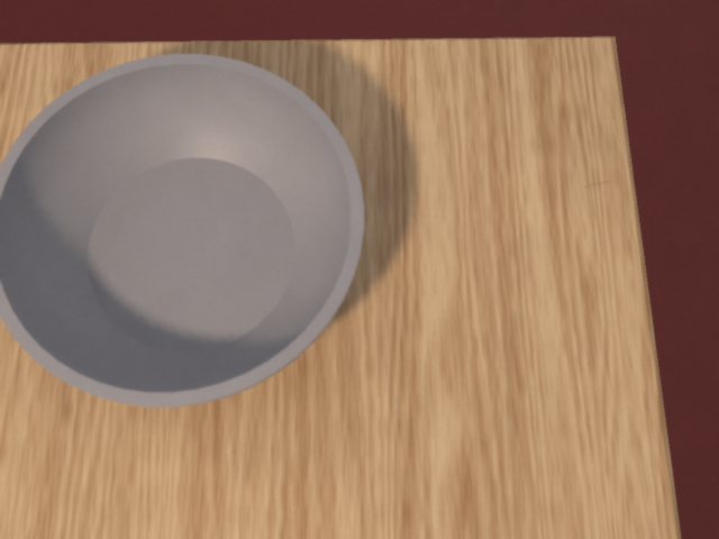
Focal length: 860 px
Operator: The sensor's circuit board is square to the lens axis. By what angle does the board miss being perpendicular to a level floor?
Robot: Approximately 71°
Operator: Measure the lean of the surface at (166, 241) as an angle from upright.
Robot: Approximately 90°
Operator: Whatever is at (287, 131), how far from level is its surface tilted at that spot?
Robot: Approximately 57°
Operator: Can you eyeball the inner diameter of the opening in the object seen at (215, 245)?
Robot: Approximately 10.0 centimeters
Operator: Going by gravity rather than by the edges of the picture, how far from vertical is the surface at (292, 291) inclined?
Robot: Approximately 52°
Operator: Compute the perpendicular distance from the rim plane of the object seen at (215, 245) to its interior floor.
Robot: Approximately 2.7 centimeters
